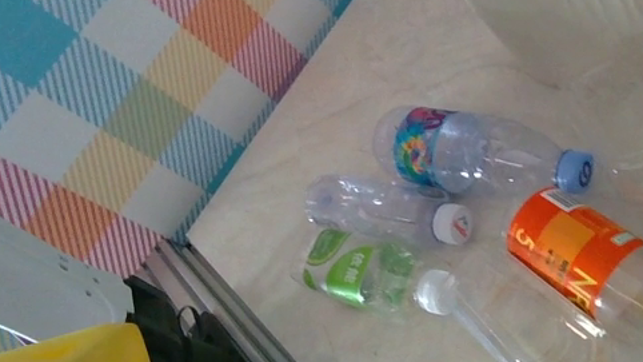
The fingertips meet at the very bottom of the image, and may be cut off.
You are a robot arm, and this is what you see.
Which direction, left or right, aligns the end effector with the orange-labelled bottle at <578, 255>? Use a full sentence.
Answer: To bring the tool in line with the orange-labelled bottle at <578, 255>, nudge it right.
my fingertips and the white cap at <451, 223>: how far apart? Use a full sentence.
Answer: Distance from the claw tips to the white cap at <451, 223> is estimated at 32.7 centimeters.
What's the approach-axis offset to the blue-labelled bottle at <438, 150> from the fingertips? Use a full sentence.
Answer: For the fingertips to be even with the blue-labelled bottle at <438, 150>, the arm must advance 32.0 centimeters.
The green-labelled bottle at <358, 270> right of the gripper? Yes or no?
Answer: No.
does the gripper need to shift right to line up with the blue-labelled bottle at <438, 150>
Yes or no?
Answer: Yes.
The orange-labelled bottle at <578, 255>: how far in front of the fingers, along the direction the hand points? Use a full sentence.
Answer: Depth-wise, along the approach, the orange-labelled bottle at <578, 255> lies in front of the fingers by 19.1 centimeters.
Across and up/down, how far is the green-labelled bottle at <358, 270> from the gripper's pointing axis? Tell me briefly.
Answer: It's 3.5 centimeters to the left and 20.2 centimeters down.
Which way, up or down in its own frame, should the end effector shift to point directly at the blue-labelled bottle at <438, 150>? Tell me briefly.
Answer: The gripper should go down.
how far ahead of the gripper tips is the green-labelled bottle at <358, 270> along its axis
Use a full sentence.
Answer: The gripper's remaining advance to be level with the green-labelled bottle at <358, 270> is 27.0 centimeters.
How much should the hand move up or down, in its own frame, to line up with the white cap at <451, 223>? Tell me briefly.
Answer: You'd move 16.4 centimeters down.
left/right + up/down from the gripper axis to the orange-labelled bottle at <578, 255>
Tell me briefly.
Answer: It's 10.8 centimeters to the right and 12.6 centimeters down.
